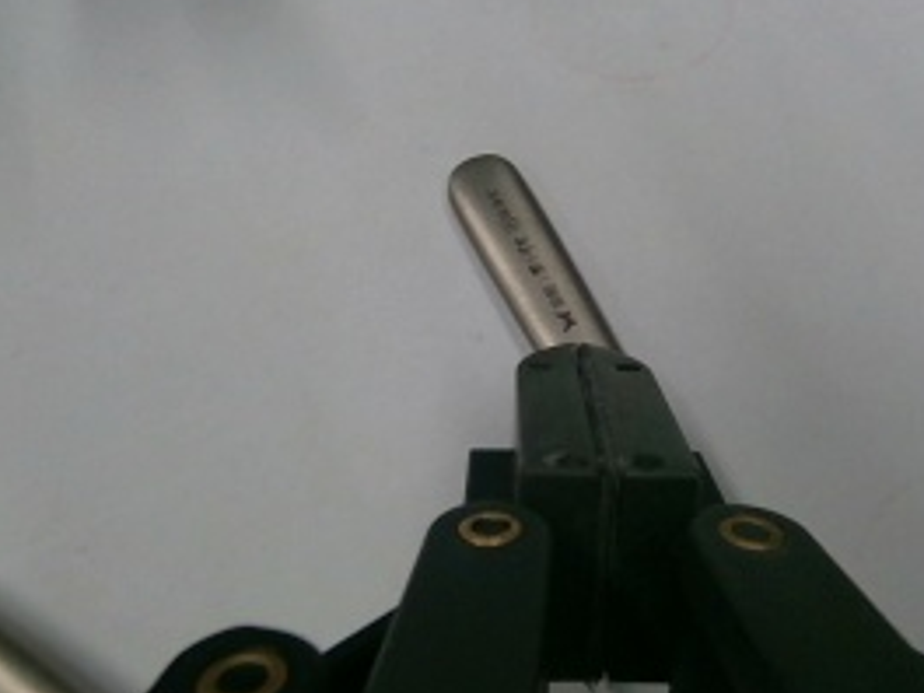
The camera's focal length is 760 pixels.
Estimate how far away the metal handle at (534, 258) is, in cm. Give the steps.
Physical span ≈ 1.3 cm
Opposite edges: (495, 281), (562, 243)
Span in pixels = sqrt((562 - 495)^2 + (281 - 243)^2) = 77 px
Distance = focal length * physical span / span in pixels = 760 * 1.3 / 77 = 12.8 cm
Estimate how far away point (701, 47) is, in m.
0.143
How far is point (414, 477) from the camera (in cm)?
11.3
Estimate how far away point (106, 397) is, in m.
0.122
